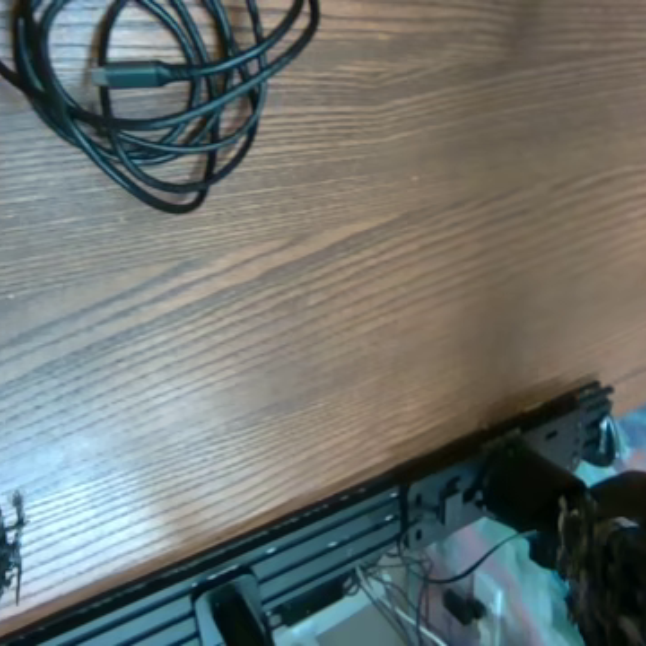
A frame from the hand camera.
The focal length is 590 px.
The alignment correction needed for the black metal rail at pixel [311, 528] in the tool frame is 1.3 cm to the right and 24.9 cm down.
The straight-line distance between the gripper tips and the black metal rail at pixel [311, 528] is 34.9 cm.
